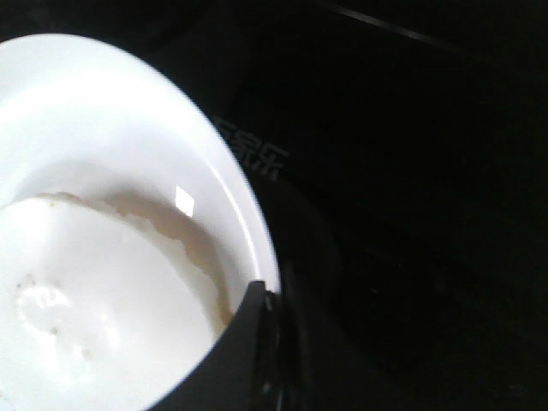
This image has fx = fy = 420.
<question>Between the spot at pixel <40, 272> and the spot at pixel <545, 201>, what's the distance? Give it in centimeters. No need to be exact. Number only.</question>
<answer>18</answer>
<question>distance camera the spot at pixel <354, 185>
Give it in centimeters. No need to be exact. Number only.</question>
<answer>18</answer>
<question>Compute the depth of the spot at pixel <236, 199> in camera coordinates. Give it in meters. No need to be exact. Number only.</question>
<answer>0.12</answer>
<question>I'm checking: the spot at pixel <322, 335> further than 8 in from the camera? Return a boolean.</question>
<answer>False</answer>
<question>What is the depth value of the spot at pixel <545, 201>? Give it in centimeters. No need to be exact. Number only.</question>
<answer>16</answer>
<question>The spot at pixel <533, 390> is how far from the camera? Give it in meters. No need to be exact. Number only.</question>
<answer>0.15</answer>
